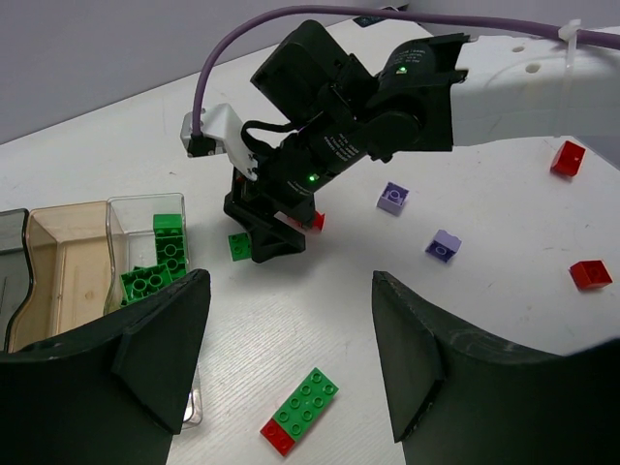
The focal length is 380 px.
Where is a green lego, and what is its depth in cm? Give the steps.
Pixel: (239, 244)
Edge pixels: (237, 233), (242, 259)
Size in the image = √((242 − 237)² + (259 − 233)²) = 26 px
Physical size ≈ 3.3 cm
Depth = focal length × physical size / size in the image = 380 × 3.3 / 26 = 48.2 cm
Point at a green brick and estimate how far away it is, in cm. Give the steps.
Pixel: (315, 392)
Edge pixels: (284, 429), (328, 378)
Size in the image = √((328 − 284)² + (429 − 378)²) = 67 px
Physical size ≈ 6.2 cm
Depth = focal length × physical size / size in the image = 380 × 6.2 / 67 = 35.2 cm
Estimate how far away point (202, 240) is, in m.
0.47
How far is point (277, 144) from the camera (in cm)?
56.3
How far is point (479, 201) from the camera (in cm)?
54.8
